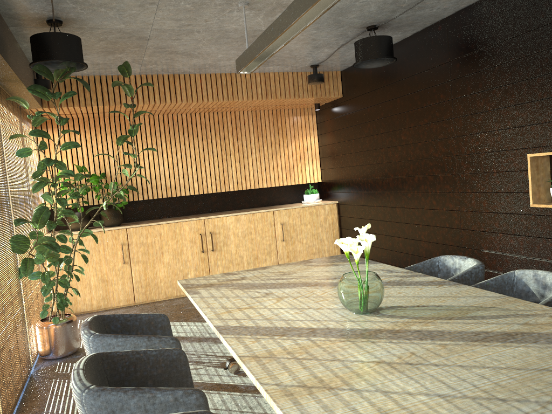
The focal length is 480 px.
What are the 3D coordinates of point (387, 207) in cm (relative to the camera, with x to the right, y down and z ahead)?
(168, 0, 718)

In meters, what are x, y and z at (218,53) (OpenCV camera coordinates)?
(-0.75, -2.00, 6.25)

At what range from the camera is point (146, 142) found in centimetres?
816

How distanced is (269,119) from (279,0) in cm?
436

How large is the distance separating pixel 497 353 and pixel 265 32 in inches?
114

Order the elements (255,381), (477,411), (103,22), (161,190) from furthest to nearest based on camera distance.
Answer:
(161,190) > (103,22) > (255,381) > (477,411)

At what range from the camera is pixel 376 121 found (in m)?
7.21

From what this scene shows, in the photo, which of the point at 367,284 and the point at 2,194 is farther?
the point at 2,194

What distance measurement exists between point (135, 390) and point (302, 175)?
713cm

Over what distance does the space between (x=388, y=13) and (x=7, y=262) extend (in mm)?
4677

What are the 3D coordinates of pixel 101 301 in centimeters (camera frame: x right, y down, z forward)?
(-271, 147, 741)

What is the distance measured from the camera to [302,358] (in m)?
2.36

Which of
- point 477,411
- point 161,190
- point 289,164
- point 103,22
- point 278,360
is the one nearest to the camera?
point 477,411

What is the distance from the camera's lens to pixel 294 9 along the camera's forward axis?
3.29m

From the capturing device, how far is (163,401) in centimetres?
230

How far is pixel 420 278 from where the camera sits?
377cm

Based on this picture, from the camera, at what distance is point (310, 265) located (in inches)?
185

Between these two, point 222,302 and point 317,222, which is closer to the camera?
point 222,302

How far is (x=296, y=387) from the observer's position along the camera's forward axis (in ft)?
6.72

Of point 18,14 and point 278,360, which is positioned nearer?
point 278,360

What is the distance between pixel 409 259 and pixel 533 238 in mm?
2178

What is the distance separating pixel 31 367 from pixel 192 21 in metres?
4.01

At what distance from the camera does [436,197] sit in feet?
20.0
